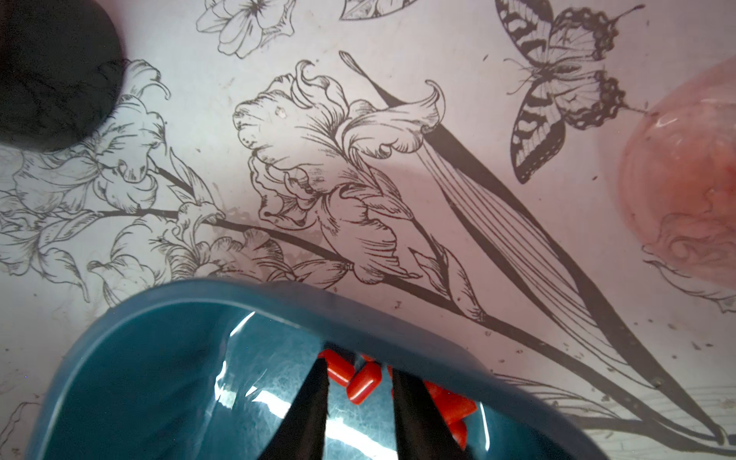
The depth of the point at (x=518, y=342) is 12 centimetres.
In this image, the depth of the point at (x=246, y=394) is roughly 13 centimetres.
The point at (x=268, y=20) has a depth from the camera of 14 centimetres.
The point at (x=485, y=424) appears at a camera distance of 12 centimetres.
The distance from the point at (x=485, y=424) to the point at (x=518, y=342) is 4 centimetres.
